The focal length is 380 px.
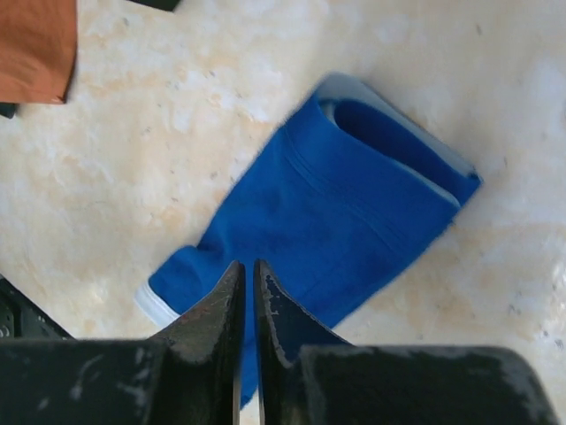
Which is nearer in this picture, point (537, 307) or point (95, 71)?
point (537, 307)

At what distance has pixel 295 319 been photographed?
0.291 feet

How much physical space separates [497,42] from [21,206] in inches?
15.73

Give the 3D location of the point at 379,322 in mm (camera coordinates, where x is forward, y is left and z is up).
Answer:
(200, -50, -57)

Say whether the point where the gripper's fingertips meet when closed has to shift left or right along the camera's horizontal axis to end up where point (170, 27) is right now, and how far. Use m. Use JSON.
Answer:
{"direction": "left", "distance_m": 0.054}

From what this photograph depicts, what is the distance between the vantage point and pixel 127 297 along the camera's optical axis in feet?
0.993

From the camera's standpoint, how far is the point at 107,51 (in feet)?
0.828

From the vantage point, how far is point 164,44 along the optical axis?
227mm

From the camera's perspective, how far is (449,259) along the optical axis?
176mm

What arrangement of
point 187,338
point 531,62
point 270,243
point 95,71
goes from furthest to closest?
point 95,71 > point 270,243 > point 531,62 > point 187,338

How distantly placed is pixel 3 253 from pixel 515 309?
468mm

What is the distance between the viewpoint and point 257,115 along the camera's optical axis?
0.207 meters

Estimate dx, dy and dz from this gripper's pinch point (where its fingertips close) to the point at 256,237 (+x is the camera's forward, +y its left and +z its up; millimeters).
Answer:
(51, 1, 8)

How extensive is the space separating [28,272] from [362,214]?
1.222ft

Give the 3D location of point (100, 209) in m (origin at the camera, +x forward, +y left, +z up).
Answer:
(0.295, 0.145, 0.002)

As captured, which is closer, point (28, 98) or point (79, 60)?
point (79, 60)

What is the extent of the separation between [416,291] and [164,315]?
15.9cm

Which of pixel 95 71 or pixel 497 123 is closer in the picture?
pixel 497 123

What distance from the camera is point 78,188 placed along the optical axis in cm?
30.4

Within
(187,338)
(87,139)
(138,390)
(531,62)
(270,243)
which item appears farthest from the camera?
(87,139)

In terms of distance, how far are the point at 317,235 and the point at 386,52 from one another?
8.6 cm

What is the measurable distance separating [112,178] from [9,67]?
10.9 cm

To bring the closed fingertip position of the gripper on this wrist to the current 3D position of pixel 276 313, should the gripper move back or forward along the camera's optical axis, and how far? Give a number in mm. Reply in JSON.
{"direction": "back", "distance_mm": 57}

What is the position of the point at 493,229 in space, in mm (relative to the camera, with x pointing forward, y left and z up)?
(165, -88, -7)

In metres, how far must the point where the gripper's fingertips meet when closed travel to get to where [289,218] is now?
0.044

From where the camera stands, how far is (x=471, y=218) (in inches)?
6.62

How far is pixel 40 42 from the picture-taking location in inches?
10.31
